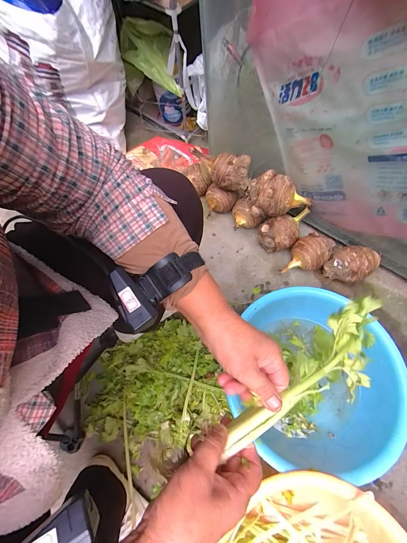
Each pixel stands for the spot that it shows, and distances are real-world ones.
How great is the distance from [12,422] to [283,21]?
711 mm

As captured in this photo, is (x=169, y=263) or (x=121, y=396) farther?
(x=121, y=396)

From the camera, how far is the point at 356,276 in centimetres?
65.5

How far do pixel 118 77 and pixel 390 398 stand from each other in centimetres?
112.2

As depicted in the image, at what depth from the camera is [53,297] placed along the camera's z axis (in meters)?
0.292

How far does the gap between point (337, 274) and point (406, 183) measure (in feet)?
0.854

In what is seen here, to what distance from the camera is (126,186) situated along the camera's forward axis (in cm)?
25.9

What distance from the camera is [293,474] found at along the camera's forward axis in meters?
0.445

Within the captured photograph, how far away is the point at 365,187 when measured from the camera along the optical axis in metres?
0.568

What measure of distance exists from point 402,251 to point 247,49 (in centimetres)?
61.1

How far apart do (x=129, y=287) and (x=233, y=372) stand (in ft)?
0.464

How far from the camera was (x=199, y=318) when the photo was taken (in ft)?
0.867

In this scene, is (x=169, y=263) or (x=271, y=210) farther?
(x=271, y=210)

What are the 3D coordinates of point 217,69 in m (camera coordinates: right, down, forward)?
(0.035, -0.508, 0.618)

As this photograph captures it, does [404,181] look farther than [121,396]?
No

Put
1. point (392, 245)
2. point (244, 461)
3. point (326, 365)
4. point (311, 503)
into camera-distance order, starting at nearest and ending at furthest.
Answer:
point (244, 461) → point (326, 365) → point (311, 503) → point (392, 245)

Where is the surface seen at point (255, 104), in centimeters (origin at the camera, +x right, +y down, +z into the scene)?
(13.8, -44.5, 65.5)

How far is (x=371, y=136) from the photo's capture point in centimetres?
47.8

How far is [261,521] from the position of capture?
0.490m

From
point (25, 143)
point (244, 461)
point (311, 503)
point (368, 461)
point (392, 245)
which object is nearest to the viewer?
point (25, 143)

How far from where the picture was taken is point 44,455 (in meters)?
0.263

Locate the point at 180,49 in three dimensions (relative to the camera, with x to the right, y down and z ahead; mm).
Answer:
(-64, -619, 685)

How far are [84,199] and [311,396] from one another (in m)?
0.627
